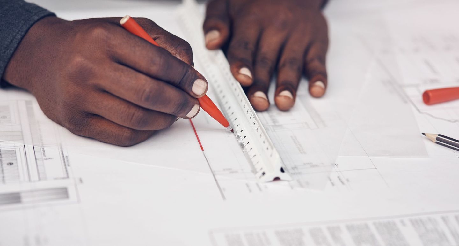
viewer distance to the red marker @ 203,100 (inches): 20
